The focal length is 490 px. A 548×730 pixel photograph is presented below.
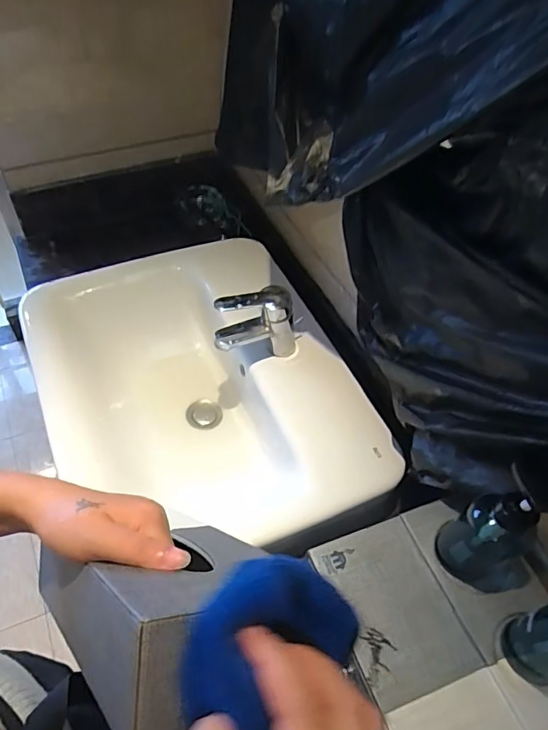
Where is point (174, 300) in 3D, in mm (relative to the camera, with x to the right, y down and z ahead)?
(-180, -111, 869)

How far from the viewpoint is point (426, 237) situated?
0.49 metres

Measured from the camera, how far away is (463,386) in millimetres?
516

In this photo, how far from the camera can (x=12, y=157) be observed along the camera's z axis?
906mm

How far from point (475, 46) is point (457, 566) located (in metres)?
0.48

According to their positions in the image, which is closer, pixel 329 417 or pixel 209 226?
pixel 329 417

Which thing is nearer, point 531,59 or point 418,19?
point 531,59

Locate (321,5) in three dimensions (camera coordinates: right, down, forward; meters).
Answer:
(0.042, -0.333, 0.495)

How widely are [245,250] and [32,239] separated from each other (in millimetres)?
459

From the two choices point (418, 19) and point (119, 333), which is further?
point (119, 333)

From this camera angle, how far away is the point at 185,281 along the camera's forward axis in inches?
34.61

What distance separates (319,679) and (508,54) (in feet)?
1.30

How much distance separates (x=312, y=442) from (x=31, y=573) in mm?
1017

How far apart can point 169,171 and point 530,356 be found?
86.8 cm

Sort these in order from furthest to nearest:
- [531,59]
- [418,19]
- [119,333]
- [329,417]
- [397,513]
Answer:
[119,333], [329,417], [397,513], [418,19], [531,59]

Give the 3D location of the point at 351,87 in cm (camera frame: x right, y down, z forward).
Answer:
(7.4, -27.5, 52.5)

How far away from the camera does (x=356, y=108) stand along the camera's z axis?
51.9 cm

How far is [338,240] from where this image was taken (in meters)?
0.85

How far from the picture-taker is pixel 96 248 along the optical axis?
3.357ft

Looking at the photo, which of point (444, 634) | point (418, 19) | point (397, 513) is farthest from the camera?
point (397, 513)

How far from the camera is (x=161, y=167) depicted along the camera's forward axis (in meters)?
1.06

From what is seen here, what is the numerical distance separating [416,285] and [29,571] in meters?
1.28

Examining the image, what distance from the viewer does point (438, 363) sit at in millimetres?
547
